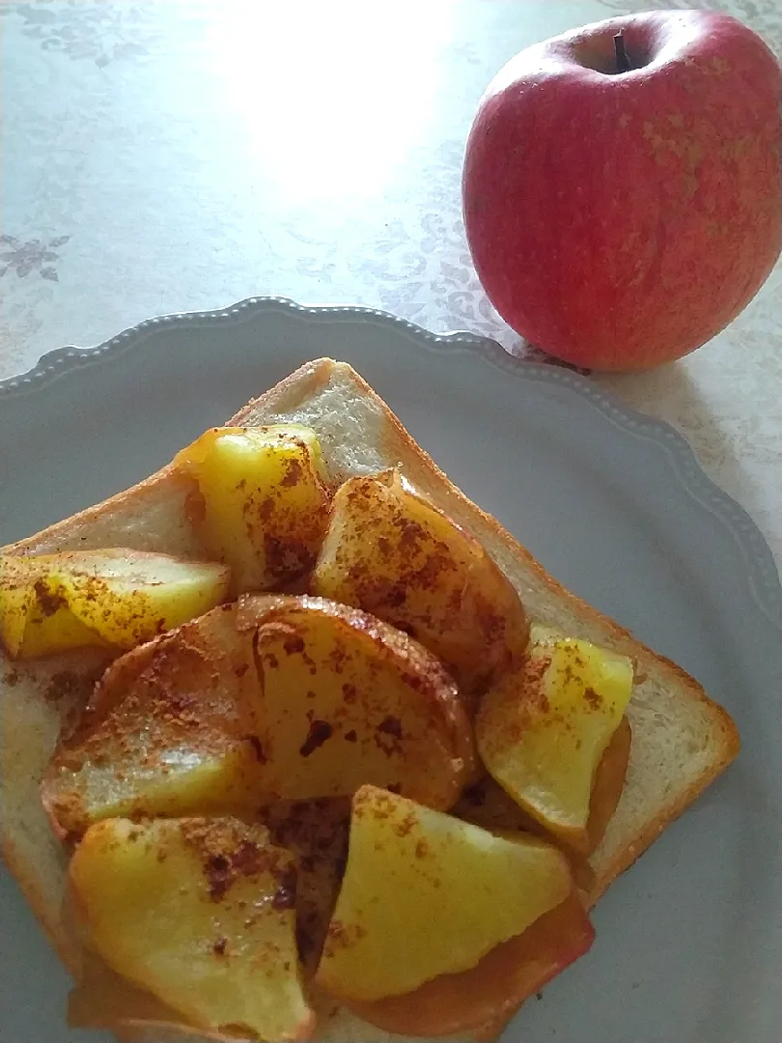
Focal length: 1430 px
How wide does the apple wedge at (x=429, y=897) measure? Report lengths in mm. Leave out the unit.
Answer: 48
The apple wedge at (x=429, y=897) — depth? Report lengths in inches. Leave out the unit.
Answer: 11.0
